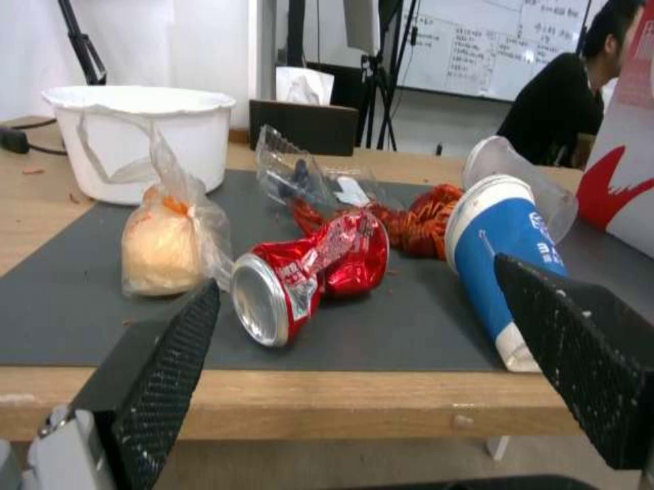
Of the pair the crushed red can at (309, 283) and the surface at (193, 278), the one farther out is the surface at (193, 278).
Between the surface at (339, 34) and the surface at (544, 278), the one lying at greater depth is the surface at (339, 34).
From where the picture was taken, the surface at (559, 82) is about 1.60 m away.
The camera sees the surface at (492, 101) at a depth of 2.60 m.
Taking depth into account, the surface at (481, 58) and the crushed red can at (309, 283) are 2.74 m apart.
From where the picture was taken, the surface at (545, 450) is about 1.19 m away.
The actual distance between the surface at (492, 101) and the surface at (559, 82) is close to 1.05 m.
